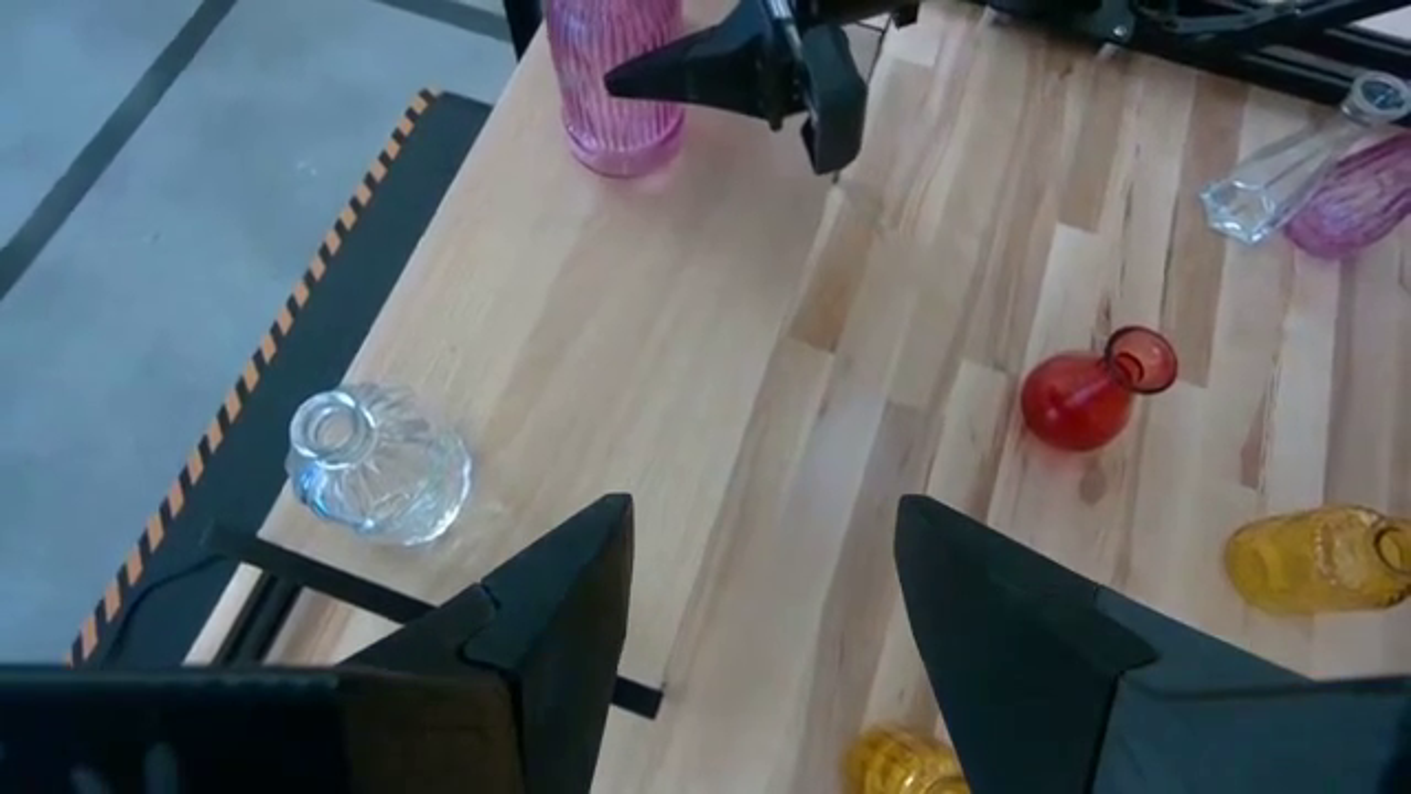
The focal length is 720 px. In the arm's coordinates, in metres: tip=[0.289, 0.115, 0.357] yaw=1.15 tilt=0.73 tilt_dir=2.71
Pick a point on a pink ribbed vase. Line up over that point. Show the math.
Pink ribbed vase: at (625, 131)
Going straight down, the gripper lands at: (728, 652)
Offset right in the image ≈ -0.053 m
Offset up in the image ≈ 0.244 m
Image right, in the arm's axes = (cos(yaw), sin(yaw)) = (cos(1.15), sin(1.15)) = (0.408, 0.913)
Image up, in the arm's axes = (-sin(yaw), cos(yaw)) = (-0.913, 0.408)
Move = offset right × image right + offset up × image up = -0.053 × (0.408, 0.913) + 0.244 × (-0.913, 0.408) = (-0.244, 0.051) m
Target = tip + move = (0.289, 0.115) + (-0.244, 0.051) = (0.045, 0.166) m
Distance to move = √((-0.244)² + 0.051²) = 0.249 m
Already lined up (within 0.02 m)? 0.249 ≥ 0.02, so no
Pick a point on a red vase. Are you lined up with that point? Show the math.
Red vase: at (1081, 389)
Going straight down, the gripper lands at: (728, 652)
Offset right in the image ≈ 0.226 m
Offset up in the image ≈ 0.154 m
Image right, in the arm's axes = (cos(yaw), sin(yaw)) = (cos(1.15), sin(1.15)) = (0.408, 0.913)
Image up, in the arm's axes = (-sin(yaw), cos(yaw)) = (-0.913, 0.408)
Move = offset right × image right + offset up × image up = 0.226 × (0.408, 0.913) + 0.154 × (-0.913, 0.408) = (-0.048, 0.269) m
Target = tip + move = (0.289, 0.115) + (-0.048, 0.269) = (0.241, 0.384) m
Distance to move = √((-0.048)² + 0.269²) = 0.273 m
Lined up (within 0.02 m)? 0.273 ≥ 0.02, so no
